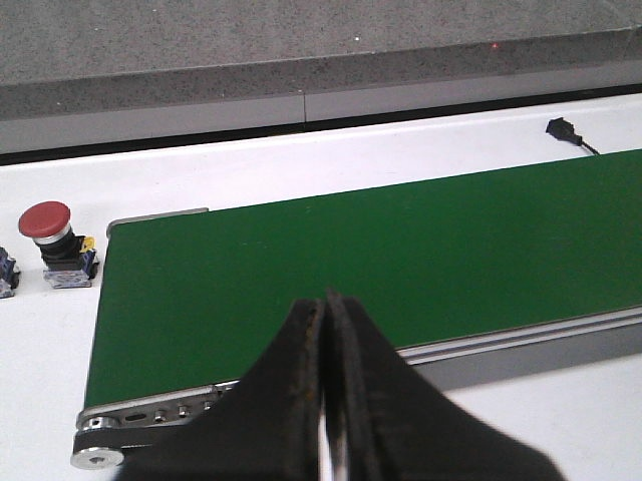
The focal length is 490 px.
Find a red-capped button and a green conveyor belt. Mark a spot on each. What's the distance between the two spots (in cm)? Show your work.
Red-capped button: pixel (45, 219), depth ≈ 38.9 cm
Green conveyor belt: pixel (448, 258), depth ≈ 36.1 cm
Difference across the image ≈ 31.1 cm
Depth difference = 38.9 − 36.1 = 2.8 cm
Distance = √(difference across the image² + depth difference²) = √(31.1² + 2.8²) = 31.2 cm
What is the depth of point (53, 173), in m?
0.542
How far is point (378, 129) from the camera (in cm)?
59.0
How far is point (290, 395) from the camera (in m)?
0.074
